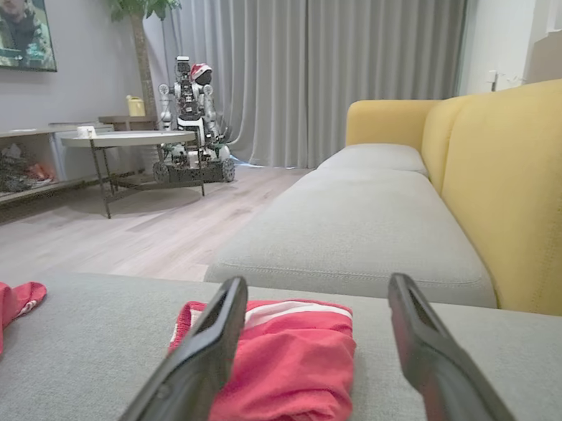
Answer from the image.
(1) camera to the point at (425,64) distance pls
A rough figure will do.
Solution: 10 feet
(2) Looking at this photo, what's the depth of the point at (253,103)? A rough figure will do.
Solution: 12 feet
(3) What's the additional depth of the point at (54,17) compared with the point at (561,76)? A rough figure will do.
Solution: 4 feet
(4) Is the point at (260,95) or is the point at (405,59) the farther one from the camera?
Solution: the point at (260,95)
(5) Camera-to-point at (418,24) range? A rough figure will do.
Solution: 10 feet
